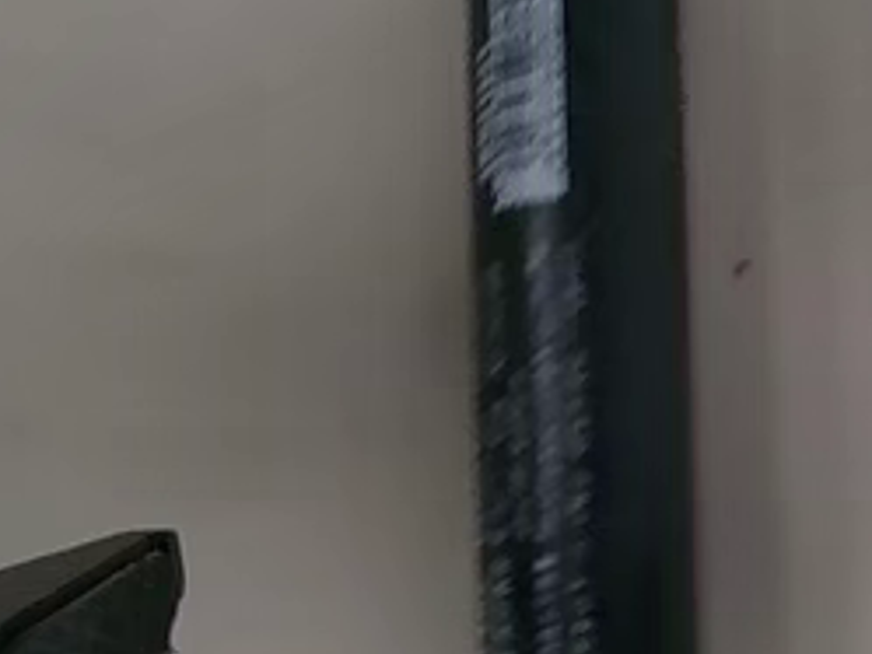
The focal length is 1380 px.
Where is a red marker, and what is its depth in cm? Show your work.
Pixel: (576, 512)
Opposite edges: (482, 523), (696, 517)
Span in pixels = sqrt((696 - 482)**2 + (523 - 517)**2) = 214 px
Physical span ~ 1.9 cm
Depth = focal length * physical span / span in pixels = 1380 * 1.9 / 214 = 12.3 cm
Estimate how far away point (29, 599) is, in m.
0.079
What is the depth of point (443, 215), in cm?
12.7
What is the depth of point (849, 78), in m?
0.127
